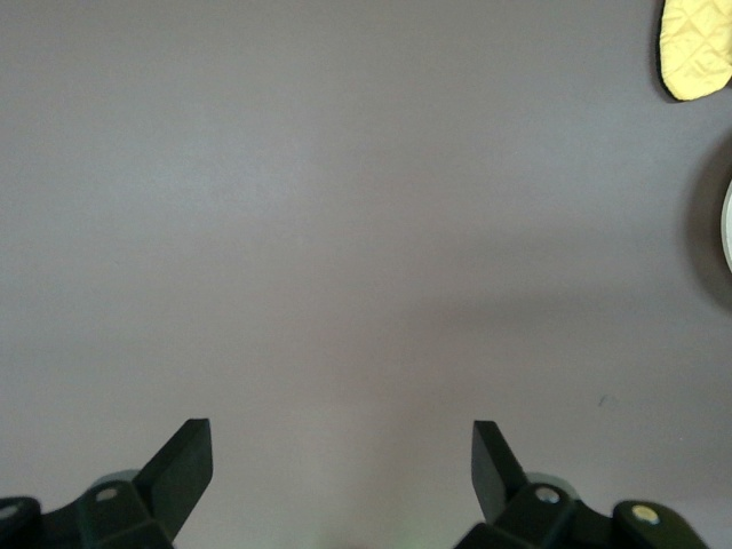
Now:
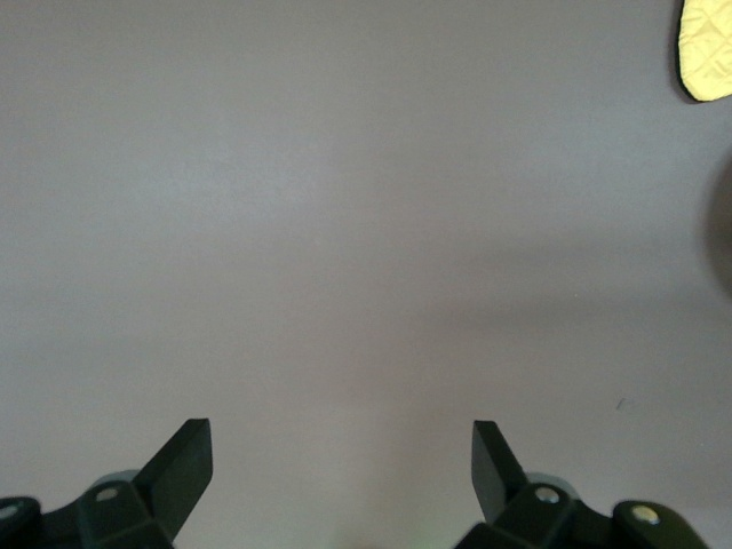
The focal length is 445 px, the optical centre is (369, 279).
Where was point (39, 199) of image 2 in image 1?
[10, 196]
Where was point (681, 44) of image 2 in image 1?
[662, 43]
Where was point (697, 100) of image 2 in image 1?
[677, 99]
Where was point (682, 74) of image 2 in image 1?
[663, 73]
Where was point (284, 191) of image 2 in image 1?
[265, 189]
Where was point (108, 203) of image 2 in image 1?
[83, 200]
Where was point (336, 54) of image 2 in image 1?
[318, 49]
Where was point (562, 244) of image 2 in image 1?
[545, 242]
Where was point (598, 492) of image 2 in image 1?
[581, 488]
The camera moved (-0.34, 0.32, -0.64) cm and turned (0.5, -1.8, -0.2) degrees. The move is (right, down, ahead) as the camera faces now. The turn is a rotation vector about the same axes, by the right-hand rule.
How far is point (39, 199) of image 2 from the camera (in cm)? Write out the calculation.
In image 1: (10, 196)
Lens distortion: small
Without the rotation = (10, 196) rotated by (-0.5, 1.8, 0.2) degrees = (33, 201)
Shift in x = 33 - 39 = -6 px, too small to triangulate
Depth by eye: about 61.5 cm
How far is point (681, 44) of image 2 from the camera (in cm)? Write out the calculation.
In image 1: (662, 43)
Lens distortion: small
Without the rotation = (662, 43) rotated by (-0.5, 1.8, 0.2) degrees = (682, 44)
Shift in x = 682 - 681 = 1 px, too small to triangulate
Depth by eye: about 55.2 cm
